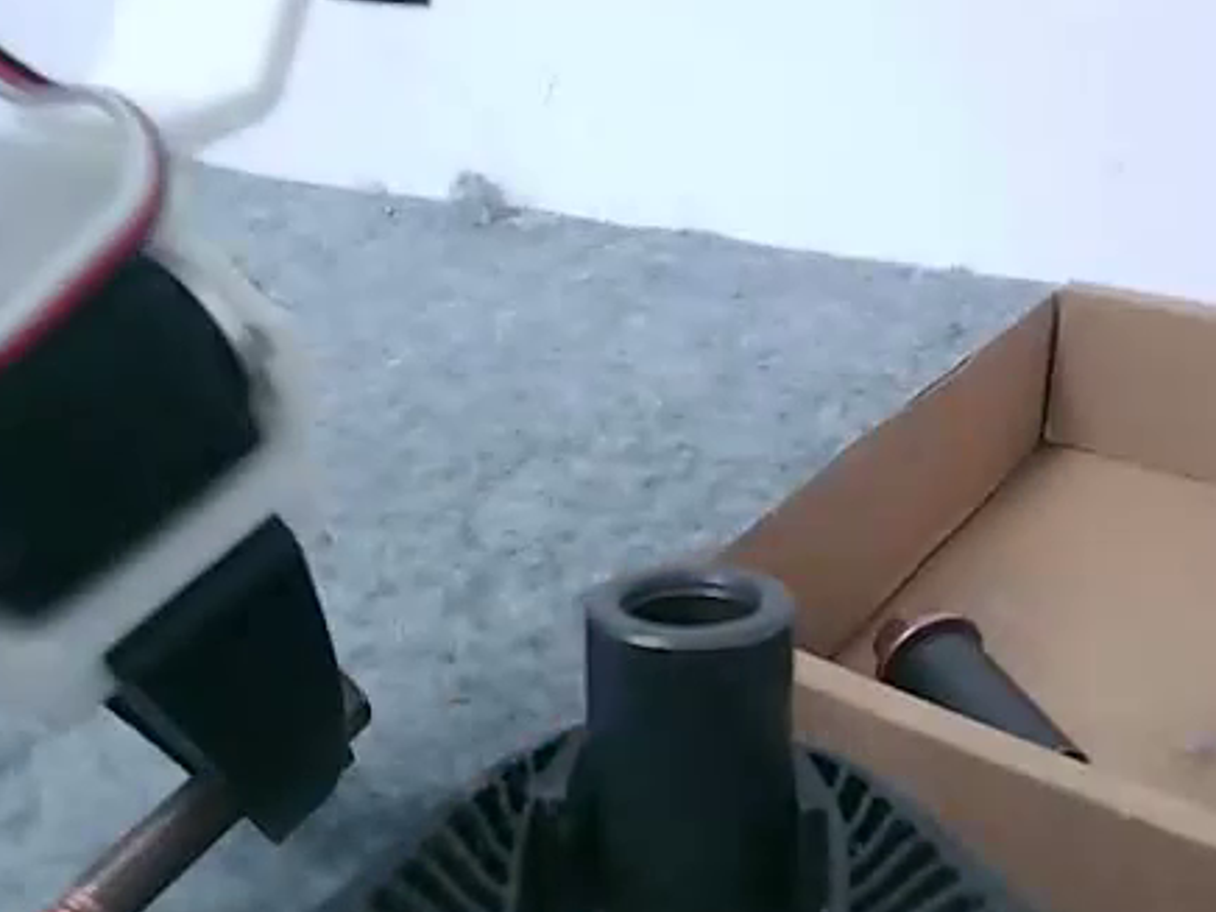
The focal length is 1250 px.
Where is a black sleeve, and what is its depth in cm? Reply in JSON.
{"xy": [687, 748], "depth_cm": 10.7}
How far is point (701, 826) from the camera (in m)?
0.110
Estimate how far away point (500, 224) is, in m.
0.504
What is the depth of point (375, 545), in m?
0.291
